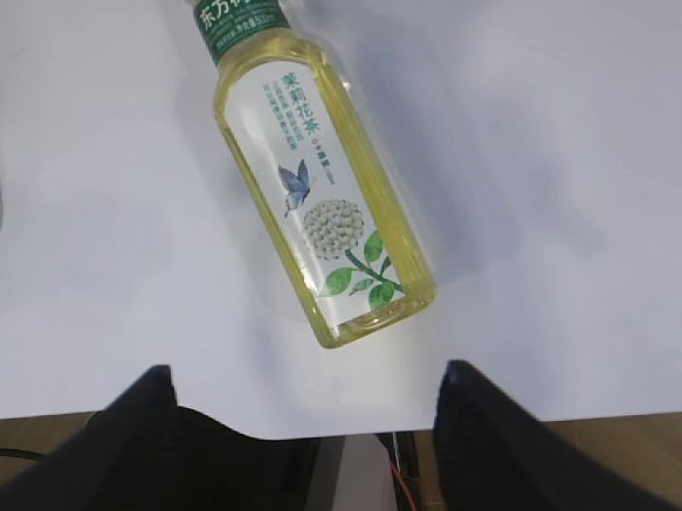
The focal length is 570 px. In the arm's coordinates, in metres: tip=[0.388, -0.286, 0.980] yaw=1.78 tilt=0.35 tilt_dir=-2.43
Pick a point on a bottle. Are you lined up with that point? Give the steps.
Bottle: at (314, 175)
Spot straight below the gripper: (350, 284)
Offset right in the picture ≈ -0.016 m
Offset up in the picture ≈ 0.046 m
Picture right, in the arm's axes = (cos(yaw), sin(yaw)) = (cos(1.78), sin(1.78)) = (-0.208, 0.978)
Picture up, in the arm's axes = (-sin(yaw), cos(yaw)) = (-0.978, -0.208)
Move = offset right × picture right + offset up × picture up = -0.016 × (-0.208, 0.978) + 0.046 × (-0.978, -0.208) = (-0.042, -0.025) m
Target = tip + move = (0.388, -0.286) + (-0.042, -0.025) = (0.346, -0.311) m
Length of the move = √((-0.042)² + (-0.025)²) = 0.049 m
Lined up (within 0.02 m)? 0.049 ≥ 0.02, so no
